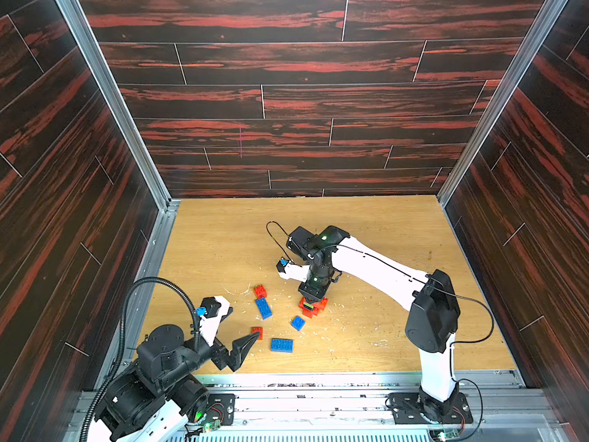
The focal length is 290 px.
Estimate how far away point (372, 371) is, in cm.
82.8
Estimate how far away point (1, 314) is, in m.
0.56
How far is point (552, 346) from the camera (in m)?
0.73
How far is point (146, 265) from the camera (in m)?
1.08
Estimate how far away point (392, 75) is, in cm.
84.8
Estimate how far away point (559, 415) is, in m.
0.73
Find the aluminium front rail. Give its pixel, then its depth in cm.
(272, 406), 76.6 cm
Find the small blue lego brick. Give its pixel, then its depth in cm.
(298, 323), 88.4 cm
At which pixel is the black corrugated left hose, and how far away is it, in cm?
(87, 425), 46.5 cm
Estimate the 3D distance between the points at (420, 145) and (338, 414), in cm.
90.5
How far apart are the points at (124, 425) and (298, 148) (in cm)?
88.1
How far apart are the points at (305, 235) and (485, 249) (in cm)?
69.8
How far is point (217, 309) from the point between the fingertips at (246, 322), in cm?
12.4
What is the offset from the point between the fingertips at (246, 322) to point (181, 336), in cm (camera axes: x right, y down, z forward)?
-8.8, -2.8, -16.1
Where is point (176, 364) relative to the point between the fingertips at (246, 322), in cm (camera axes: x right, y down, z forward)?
-9.8, 2.3, -15.8
